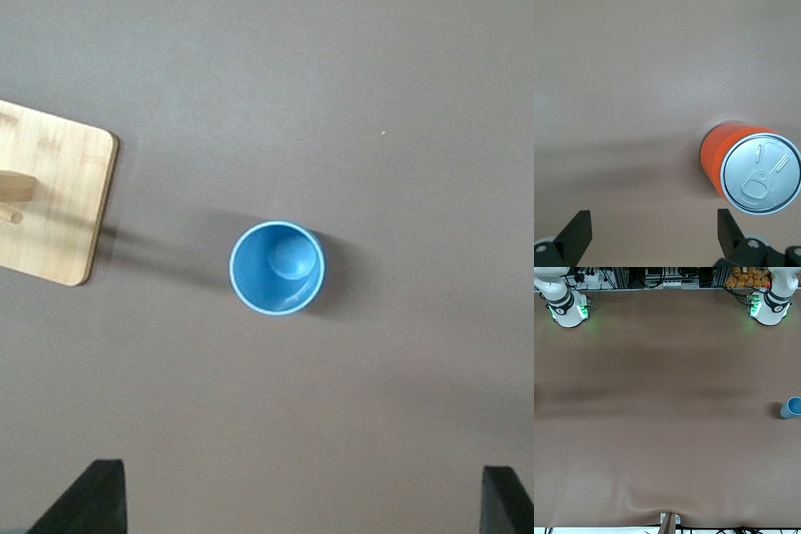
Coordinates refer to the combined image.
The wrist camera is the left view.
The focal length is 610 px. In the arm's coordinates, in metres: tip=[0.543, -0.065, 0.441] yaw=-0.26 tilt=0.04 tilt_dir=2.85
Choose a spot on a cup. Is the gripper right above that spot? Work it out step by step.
Cup: at (276, 270)
Spot straight below the gripper: (348, 293)
Gap right in the image ~ -0.071 m
Gap up in the image ~ 0.025 m
Image right, in the arm's axes = (cos(yaw), sin(yaw)) = (cos(-0.26), sin(-0.26)) = (0.966, -0.257)
Image up, in the arm's axes = (-sin(yaw), cos(yaw)) = (0.257, 0.966)
Move = gap right * image right + gap up * image up = -0.071 * (0.966, -0.257) + 0.025 * (0.257, 0.966) = (-0.062, 0.042) m
New position = tip + move = (0.543, -0.065) + (-0.062, 0.042) = (0.481, -0.023) m
Distance to move = sqrt((-0.062)**2 + 0.042**2) = 0.075 m
Lined up (within 0.02 m)? 0.075 >= 0.02, so no
